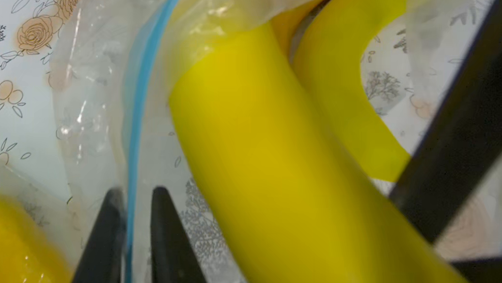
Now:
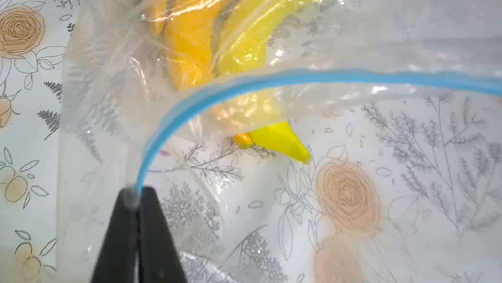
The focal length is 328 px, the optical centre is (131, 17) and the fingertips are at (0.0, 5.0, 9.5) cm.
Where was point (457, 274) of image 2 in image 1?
out of view
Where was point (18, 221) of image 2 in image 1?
[71, 175]
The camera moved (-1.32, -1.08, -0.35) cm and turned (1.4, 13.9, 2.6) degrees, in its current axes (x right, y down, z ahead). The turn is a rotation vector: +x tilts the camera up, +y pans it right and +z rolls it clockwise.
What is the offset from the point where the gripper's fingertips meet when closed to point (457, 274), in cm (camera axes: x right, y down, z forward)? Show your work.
Match in image 1: out of view, so can't triangulate
Depth by eye ≈ 18.2 cm
Right of the camera ≈ 18.1 cm
Down from the camera ≈ 13.4 cm
Offset = (right, down, depth) - fingertips = (18.1, 13.4, 18.2) - (0.0, 5.0, 9.5) = (18.1, 8.4, 8.7) cm
If I closed now, would that point be between the fingertips? no
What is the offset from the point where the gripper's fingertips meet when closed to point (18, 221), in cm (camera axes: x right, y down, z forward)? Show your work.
Match in image 1: (71, 175)
Lens distortion: small
Corrected for the turn = (71, 175) rotated by (-1.4, -13.9, -2.6) degrees = (-10, 202)
Parallax in x = -10 - 18 = -28 px
Pixels from centre = -10 - 131 = -141 px
Depth = (focal length · move right - pixels from centre · move ahead) / parallax = (328 · (-1.32) - (-141) · (-0.35)) / (-28) = (-432.96 - 49.35) / (-28) = -482.31 / (-28) = 17.2 cm
Right of the camera ≈ -6.0 cm
Down from the camera ≈ 10.0 cm
Offset = (right, down, depth) - fingertips = (-6.0, 10.0, 17.2) - (0.0, 5.0, 9.5) = (-6.0, 5.0, 7.7) cm
If I closed now, would that point be between the fingertips? no
